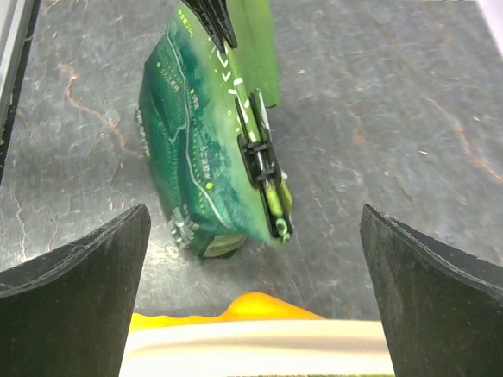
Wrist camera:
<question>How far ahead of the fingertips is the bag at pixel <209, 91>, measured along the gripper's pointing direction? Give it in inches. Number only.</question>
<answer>6.1</answer>
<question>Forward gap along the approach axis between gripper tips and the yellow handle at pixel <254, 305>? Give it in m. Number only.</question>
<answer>0.040</answer>
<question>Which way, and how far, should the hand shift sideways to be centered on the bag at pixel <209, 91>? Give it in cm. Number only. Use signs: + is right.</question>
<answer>-3.7</answer>
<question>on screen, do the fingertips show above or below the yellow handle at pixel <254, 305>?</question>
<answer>above</answer>
